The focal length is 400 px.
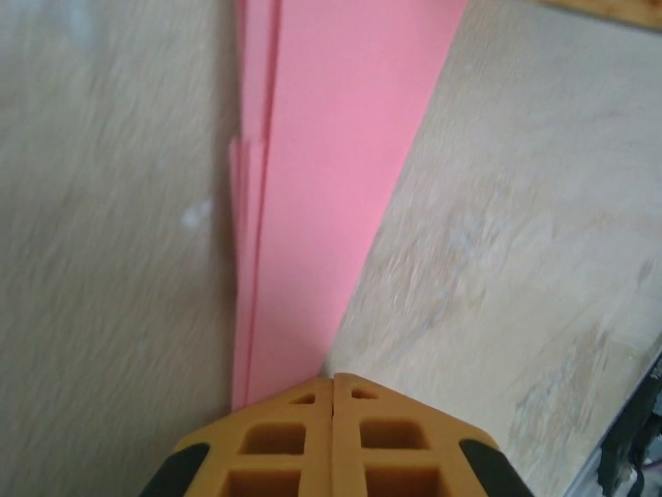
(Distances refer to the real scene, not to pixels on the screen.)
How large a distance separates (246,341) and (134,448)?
0.026 m

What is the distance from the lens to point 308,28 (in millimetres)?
68

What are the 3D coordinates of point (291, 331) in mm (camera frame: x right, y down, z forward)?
(-7, 17, 82)

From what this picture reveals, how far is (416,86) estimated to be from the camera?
8.7 centimetres

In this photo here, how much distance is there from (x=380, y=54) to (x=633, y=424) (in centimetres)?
37.0

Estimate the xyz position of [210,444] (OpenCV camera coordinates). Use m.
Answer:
(-0.018, 0.032, 0.064)

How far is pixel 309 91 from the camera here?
0.071 m

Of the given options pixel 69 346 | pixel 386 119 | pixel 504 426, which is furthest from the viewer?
pixel 504 426

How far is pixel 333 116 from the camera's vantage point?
0.249ft

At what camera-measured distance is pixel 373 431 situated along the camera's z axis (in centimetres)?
7.2

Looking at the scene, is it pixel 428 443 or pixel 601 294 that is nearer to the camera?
pixel 428 443

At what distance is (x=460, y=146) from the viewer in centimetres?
10.2

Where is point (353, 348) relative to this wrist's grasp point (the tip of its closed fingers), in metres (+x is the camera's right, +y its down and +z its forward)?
(0.005, -0.010, 0.003)

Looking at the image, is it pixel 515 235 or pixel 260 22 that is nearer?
pixel 260 22

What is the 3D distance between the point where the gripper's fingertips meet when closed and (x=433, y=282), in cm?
4.1

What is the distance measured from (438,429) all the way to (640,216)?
0.210 meters

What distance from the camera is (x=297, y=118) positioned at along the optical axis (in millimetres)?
71

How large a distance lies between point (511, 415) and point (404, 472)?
137 mm

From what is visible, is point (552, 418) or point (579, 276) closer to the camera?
point (579, 276)

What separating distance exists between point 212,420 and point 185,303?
2.6 centimetres

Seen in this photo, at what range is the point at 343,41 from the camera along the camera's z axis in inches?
2.87

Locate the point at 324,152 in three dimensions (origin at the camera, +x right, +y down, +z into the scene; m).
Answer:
(0.000, -0.018, 0.076)

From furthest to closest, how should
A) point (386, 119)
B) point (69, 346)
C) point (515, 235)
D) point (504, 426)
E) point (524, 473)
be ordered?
1. point (524, 473)
2. point (504, 426)
3. point (515, 235)
4. point (386, 119)
5. point (69, 346)

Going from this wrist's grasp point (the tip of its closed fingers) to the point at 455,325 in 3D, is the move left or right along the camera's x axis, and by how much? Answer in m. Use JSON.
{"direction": "right", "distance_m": 0.038}

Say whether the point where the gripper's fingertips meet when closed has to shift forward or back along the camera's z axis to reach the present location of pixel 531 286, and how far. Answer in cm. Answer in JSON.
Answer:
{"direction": "forward", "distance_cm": 5.5}

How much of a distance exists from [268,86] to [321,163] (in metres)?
0.017

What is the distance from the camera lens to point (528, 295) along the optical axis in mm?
149
